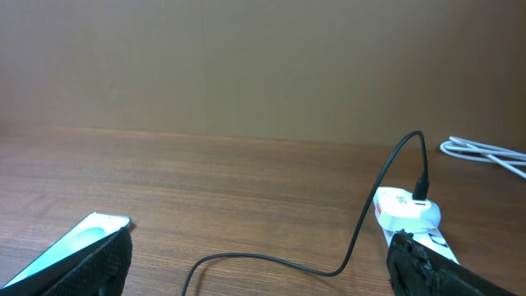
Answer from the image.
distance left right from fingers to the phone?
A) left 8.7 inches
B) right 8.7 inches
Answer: A
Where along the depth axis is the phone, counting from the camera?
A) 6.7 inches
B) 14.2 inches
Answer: B
